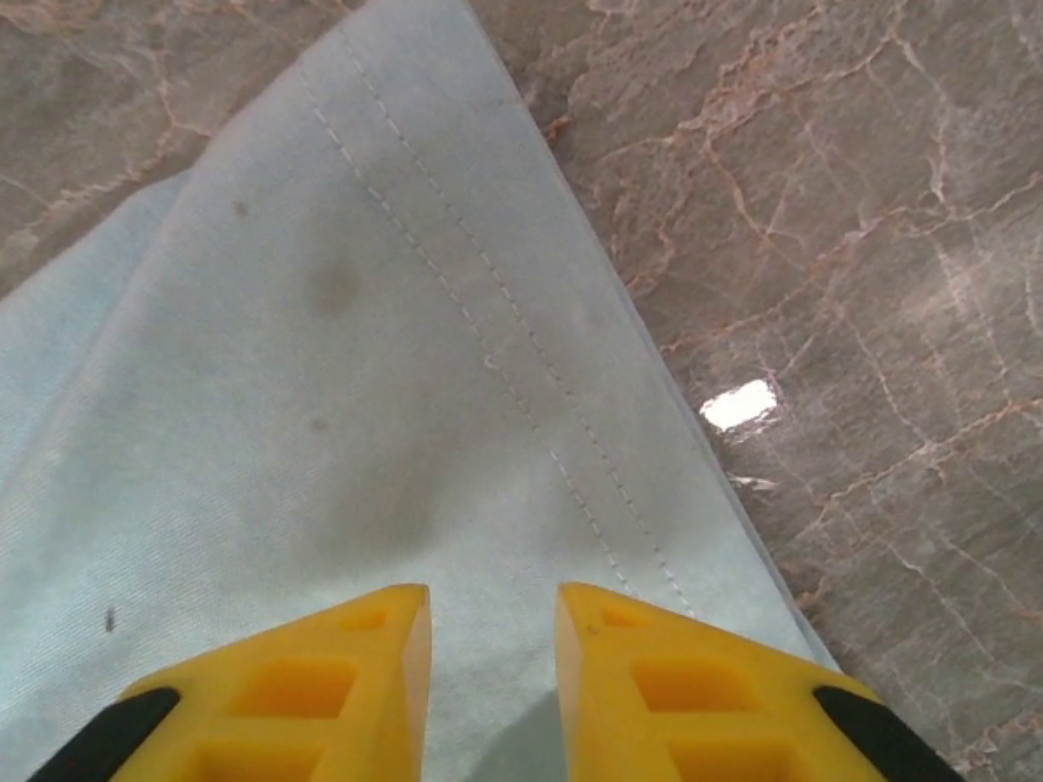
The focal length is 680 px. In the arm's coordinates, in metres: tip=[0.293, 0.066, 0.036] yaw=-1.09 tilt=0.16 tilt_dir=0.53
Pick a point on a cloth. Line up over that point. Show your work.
Cloth: pixel (349, 363)
Spot straight below the gripper: (496, 535)
Error right in the picture ~ -0.022 m
Error up in the picture ~ 0.029 m
Picture right, in the arm's axes = (cos(yaw), sin(yaw)) = (cos(-1.09), sin(-1.09)) = (0.462, -0.887)
Picture up, in the arm's axes = (-sin(yaw), cos(yaw)) = (0.887, 0.462)
Move = error right * picture right + error up * picture up = -0.022 * (0.462, -0.887) + 0.029 * (0.887, 0.462) = (0.016, 0.033) m
Goal = tip + move = (0.293, 0.066) + (0.016, 0.033) = (0.309, 0.099) m
Length of the move = sqrt(0.016**2 + 0.033**2) = 0.037 m
Lined up before moving (within 0.02 m)? 0.037 >= 0.02, so no
